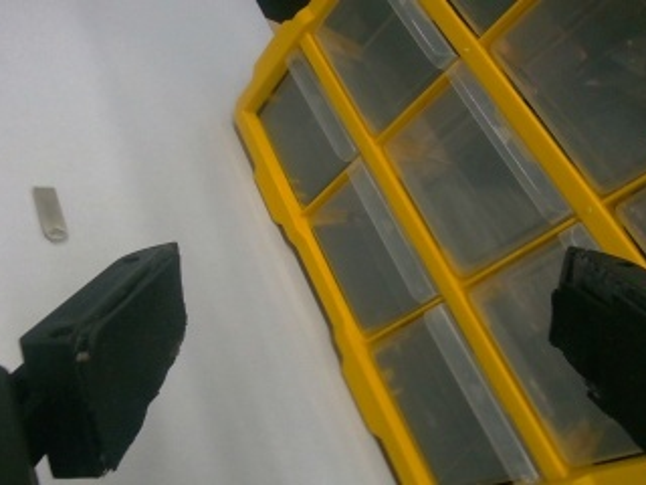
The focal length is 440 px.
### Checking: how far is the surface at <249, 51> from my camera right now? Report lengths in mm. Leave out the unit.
532

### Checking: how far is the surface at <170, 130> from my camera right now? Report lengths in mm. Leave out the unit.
376

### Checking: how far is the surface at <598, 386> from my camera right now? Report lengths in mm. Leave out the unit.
78

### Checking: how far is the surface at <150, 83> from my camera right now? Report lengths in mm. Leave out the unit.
392

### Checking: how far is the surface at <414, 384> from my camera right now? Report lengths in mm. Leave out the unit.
315

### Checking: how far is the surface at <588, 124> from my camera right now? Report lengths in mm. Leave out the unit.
238

